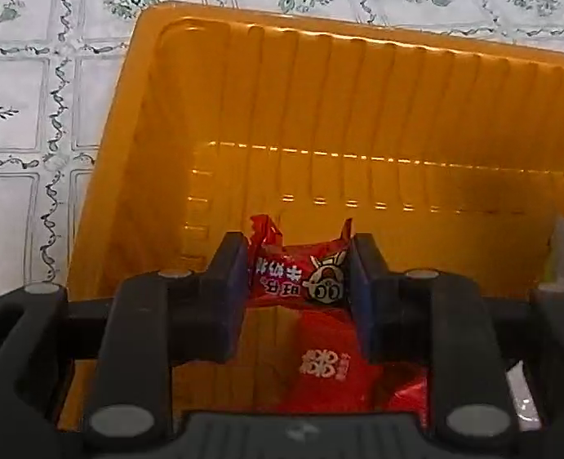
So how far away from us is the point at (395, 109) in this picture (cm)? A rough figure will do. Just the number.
29

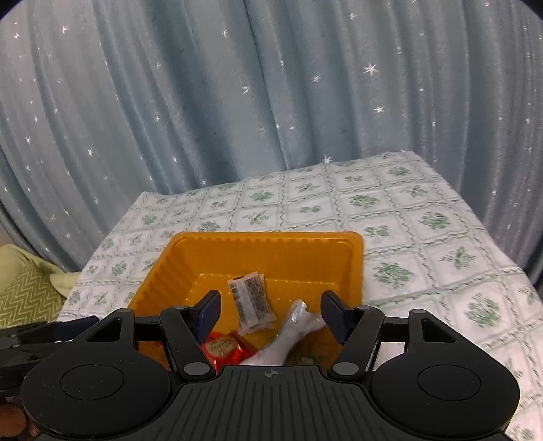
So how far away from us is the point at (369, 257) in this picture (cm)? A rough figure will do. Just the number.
34

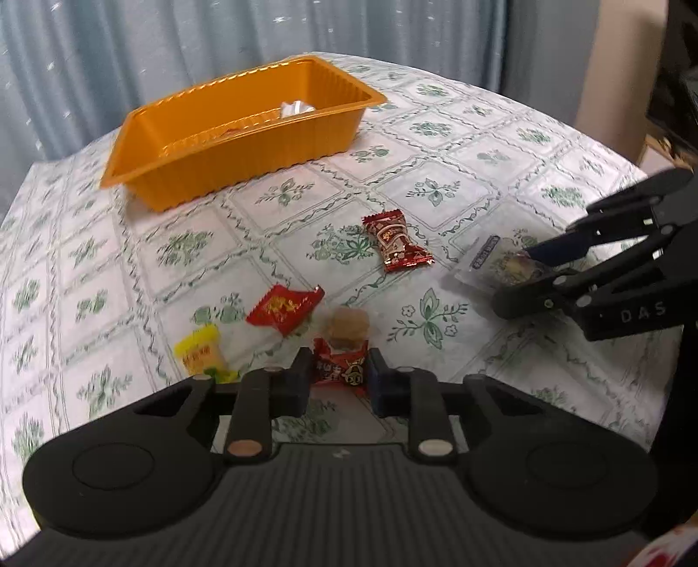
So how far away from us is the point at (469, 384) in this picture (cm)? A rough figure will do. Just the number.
9

